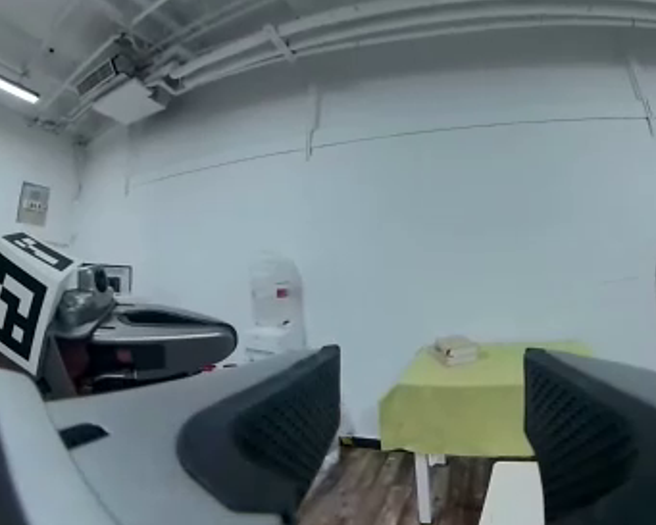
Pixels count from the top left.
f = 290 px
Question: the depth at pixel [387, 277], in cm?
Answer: It's about 195.9 centimetres away.

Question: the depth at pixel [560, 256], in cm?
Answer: It's about 140.9 centimetres away.

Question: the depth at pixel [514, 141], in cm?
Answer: It's about 153.5 centimetres away.

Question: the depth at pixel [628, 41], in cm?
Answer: It's about 102.4 centimetres away.

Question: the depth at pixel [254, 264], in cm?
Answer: It's about 214.9 centimetres away.

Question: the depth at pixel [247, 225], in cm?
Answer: It's about 256.5 centimetres away.

